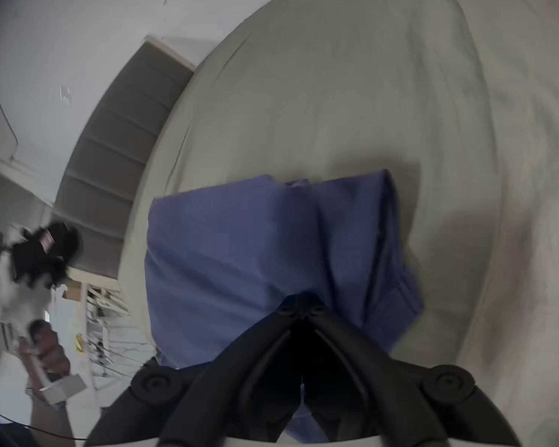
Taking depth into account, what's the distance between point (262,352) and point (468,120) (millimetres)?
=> 144 mm.
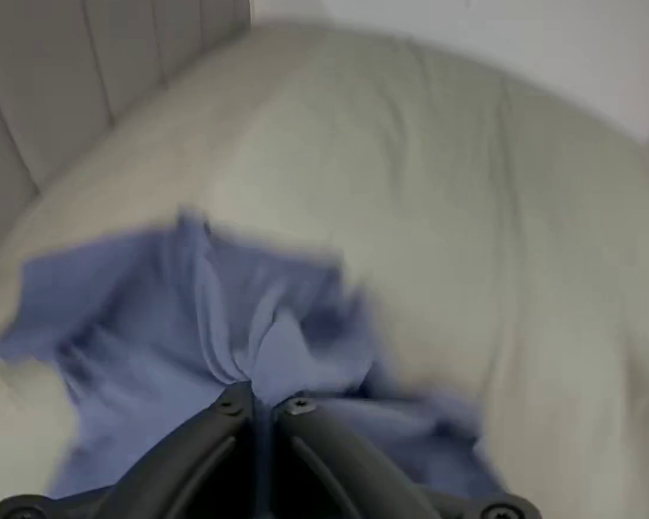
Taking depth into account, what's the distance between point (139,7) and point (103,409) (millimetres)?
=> 525 mm.
